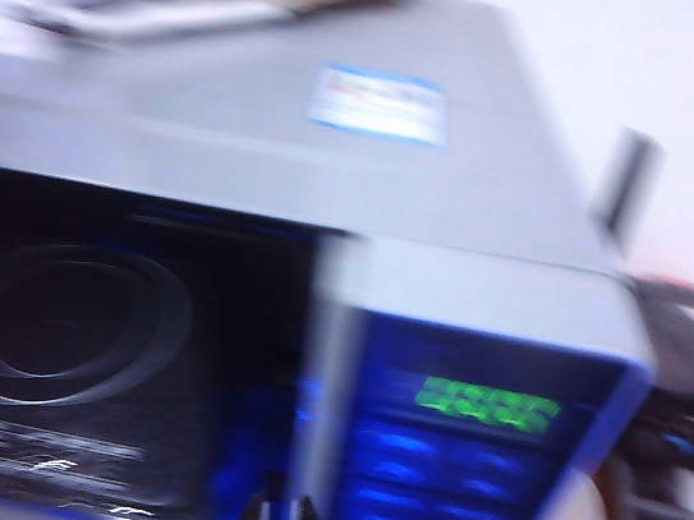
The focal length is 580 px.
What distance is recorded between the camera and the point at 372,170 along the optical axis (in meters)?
0.195

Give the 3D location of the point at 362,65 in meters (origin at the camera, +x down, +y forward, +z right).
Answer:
(-0.088, 0.267, 0.007)

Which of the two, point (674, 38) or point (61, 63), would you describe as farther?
point (674, 38)

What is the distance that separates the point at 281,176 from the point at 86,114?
72 millimetres

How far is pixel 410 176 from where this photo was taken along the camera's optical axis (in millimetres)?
195

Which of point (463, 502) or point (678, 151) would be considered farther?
point (678, 151)

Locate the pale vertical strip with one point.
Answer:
(330, 395)

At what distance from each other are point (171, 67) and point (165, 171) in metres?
0.077

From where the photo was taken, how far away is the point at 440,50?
300 millimetres

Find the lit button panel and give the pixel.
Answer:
(468,472)

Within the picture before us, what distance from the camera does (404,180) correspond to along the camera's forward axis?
19.3 centimetres

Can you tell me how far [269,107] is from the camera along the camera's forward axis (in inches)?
8.63

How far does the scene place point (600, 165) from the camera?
22.12 inches

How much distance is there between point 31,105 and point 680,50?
0.498 meters

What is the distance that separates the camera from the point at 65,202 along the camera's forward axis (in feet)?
0.584

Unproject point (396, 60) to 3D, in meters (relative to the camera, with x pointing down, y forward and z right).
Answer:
(-0.094, 0.278, 0.023)

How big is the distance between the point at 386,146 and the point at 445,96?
2.33 inches

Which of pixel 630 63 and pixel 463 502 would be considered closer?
pixel 463 502

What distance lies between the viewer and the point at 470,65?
0.944ft
